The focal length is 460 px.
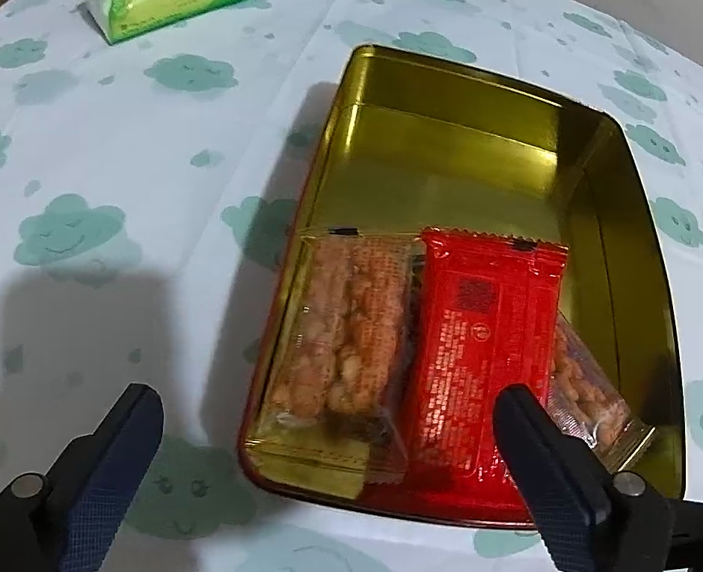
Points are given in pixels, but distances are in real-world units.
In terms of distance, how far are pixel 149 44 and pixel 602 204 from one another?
0.349 m

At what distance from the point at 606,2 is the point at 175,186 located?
125.7cm

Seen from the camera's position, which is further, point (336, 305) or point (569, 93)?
point (569, 93)

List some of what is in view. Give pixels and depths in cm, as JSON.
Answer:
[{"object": "red packet", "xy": [473, 354], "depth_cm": 16.1}, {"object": "table", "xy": [47, 174], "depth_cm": 23.1}, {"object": "gold tin", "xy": [615, 174], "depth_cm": 24.4}]

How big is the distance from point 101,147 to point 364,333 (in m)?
0.205

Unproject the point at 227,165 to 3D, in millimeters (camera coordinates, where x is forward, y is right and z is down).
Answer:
(249, -70, -68)

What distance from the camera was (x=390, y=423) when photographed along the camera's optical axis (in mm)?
151

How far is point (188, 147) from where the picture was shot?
0.828ft

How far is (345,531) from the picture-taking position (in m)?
0.167

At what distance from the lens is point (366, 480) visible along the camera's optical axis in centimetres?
14.6

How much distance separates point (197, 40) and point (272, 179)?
0.165m

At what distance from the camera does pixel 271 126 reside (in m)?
0.268

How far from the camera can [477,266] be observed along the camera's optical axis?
174 mm

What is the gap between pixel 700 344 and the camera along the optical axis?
0.234 meters

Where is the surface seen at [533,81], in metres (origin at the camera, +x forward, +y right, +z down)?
(0.338, 0.155, -0.168)

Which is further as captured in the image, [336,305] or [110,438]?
[336,305]

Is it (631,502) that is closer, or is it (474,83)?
(631,502)

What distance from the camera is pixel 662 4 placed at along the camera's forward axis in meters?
0.862
